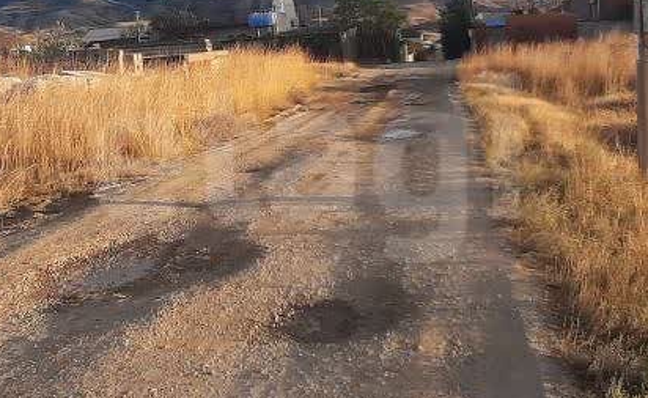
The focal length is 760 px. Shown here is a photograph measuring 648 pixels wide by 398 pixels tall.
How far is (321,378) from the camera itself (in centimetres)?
368

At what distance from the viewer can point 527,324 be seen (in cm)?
421

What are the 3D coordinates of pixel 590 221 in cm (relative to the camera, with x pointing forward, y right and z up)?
(586, 204, -16)

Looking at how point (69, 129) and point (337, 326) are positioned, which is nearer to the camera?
point (337, 326)

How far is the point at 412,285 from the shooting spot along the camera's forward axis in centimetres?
500

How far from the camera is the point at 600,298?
4.31m

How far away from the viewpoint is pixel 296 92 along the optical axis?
21314 millimetres

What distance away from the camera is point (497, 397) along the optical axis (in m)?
3.40

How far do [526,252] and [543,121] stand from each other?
280 inches

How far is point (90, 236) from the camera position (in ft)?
20.9

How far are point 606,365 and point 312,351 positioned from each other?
4.74ft

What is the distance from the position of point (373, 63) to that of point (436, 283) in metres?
40.9

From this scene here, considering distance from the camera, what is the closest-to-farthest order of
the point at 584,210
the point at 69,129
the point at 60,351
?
the point at 60,351 < the point at 584,210 < the point at 69,129

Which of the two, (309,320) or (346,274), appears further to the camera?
(346,274)

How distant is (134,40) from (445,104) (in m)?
28.8

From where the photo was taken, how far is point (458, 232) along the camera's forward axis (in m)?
6.22

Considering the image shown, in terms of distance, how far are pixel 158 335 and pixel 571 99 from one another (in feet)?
47.1

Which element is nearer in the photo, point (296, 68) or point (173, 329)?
point (173, 329)

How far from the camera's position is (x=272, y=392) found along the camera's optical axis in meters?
3.54

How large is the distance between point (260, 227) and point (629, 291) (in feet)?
10.5

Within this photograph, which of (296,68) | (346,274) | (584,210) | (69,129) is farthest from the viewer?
(296,68)

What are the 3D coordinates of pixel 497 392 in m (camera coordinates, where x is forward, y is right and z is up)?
(3.45, 0.78, -0.86)

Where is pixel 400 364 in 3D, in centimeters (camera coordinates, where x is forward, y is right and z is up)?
(381, 38, -82)
